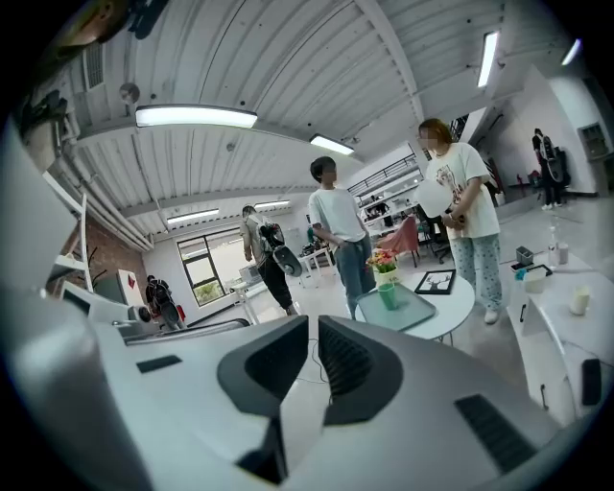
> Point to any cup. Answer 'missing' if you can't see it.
column 387, row 295
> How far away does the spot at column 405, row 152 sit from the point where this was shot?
11.1 feet
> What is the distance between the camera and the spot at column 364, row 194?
12.6 feet
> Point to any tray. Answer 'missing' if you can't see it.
column 411, row 312
